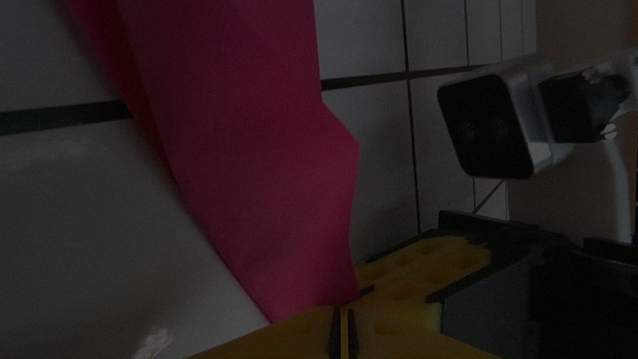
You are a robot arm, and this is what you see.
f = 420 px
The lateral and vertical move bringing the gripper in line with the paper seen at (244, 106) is 2.5 centimeters left and 4.1 centimeters up.
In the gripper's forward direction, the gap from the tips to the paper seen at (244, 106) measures 3.2 centimeters.
